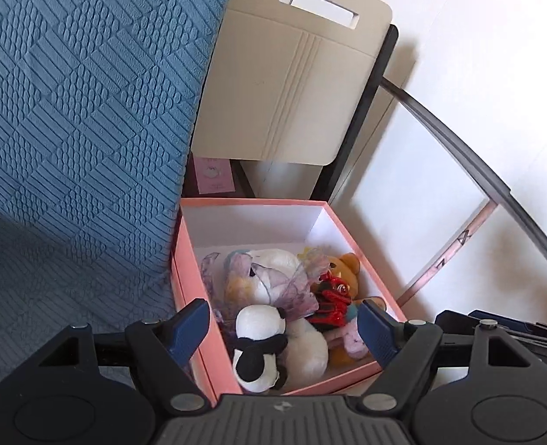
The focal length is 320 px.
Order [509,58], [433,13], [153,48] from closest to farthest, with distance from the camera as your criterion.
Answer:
[153,48] → [509,58] → [433,13]

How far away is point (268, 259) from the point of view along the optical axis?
48.3 cm

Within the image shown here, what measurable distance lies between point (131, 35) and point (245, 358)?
0.400m

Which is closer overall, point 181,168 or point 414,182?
point 181,168

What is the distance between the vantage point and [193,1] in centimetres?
30.8

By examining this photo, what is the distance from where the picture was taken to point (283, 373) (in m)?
0.374

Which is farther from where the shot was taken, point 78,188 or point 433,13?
point 433,13

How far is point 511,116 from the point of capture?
1.392 feet

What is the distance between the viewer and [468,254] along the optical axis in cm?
51.7

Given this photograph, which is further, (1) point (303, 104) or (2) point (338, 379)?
(1) point (303, 104)

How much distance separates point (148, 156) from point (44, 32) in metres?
0.236

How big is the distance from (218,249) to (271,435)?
568 millimetres

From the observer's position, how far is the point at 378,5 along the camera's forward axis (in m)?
0.468

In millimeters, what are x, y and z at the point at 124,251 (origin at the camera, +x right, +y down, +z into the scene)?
(-249, 46, 501)

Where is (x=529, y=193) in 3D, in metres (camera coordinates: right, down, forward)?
(0.409, -0.051, 0.402)

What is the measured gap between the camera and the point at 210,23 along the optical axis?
0.329m

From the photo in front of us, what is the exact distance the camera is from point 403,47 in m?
0.643

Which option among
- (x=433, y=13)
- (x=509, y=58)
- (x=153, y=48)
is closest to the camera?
(x=153, y=48)

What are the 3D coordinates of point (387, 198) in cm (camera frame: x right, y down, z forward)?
(25.3, -5.4, 69.4)

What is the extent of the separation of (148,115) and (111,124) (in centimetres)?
5.3

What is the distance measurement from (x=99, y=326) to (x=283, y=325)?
0.287 meters

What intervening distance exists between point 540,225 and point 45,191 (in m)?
0.759

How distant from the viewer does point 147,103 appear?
37.9 centimetres
